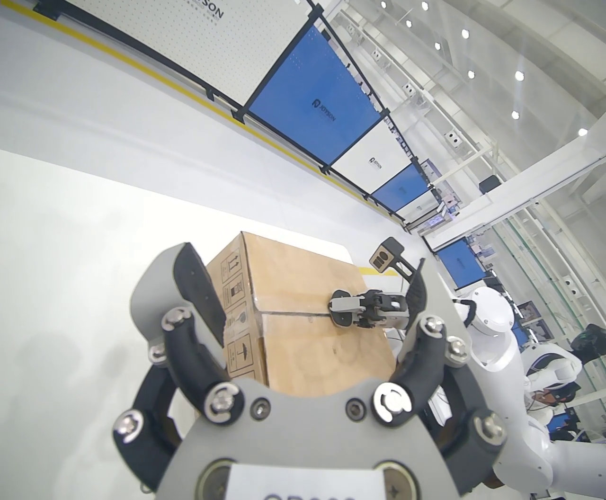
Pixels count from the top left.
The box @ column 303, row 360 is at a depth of 0.27 metres.
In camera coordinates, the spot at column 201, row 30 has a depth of 1.59 metres.
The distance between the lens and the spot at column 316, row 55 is 2.04 metres.
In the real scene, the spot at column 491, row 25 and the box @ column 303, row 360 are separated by 9.87 metres, point to point.
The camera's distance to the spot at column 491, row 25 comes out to 5.55 metres.
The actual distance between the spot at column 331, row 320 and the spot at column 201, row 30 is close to 2.33 metres.
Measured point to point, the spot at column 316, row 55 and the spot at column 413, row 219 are 5.45 metres apart.
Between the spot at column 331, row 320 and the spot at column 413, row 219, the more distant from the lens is the spot at column 413, row 219.
